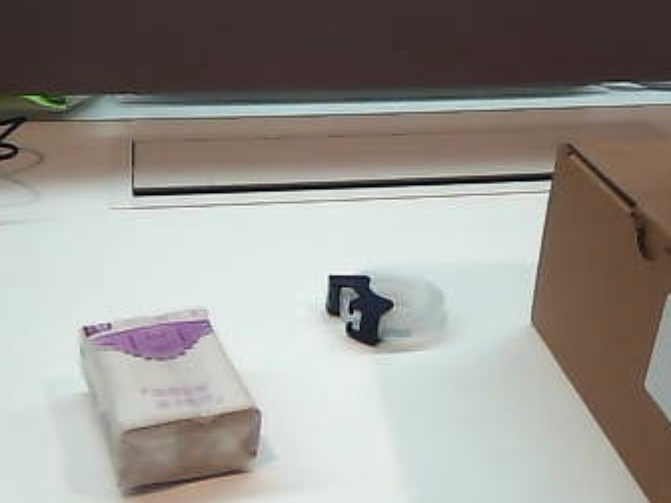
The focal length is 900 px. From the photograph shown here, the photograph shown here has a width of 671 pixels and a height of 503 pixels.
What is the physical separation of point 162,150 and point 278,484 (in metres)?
0.342

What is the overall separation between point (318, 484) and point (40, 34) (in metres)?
0.427

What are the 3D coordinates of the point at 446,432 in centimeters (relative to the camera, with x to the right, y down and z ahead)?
(4.5, 7.3, 36.4)

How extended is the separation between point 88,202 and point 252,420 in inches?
10.23

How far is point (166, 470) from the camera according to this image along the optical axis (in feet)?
1.084

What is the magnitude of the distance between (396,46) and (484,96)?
9.3 cm

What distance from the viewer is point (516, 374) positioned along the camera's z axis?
0.402 metres

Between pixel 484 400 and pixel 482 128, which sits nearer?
pixel 484 400

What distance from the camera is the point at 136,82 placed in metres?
0.657

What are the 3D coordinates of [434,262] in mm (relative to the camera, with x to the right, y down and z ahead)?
(54, 6, 494)

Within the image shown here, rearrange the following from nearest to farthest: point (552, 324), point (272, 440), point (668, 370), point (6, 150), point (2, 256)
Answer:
point (668, 370) < point (272, 440) < point (552, 324) < point (2, 256) < point (6, 150)

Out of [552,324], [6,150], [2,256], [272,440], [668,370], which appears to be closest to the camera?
[668,370]

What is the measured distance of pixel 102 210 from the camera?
53.6cm

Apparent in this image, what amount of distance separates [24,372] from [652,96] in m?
0.557

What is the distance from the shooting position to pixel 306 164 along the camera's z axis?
2.002 ft

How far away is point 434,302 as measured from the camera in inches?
17.20

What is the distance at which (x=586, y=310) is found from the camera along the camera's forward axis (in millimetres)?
374

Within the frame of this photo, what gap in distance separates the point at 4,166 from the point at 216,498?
13.61 inches

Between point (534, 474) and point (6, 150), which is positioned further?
point (6, 150)

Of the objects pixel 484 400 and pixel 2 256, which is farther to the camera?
pixel 2 256

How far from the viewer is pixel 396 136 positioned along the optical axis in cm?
66.3

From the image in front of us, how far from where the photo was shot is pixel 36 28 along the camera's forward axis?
0.629 meters

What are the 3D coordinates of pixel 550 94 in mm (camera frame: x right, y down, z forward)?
(168, -122, 728)
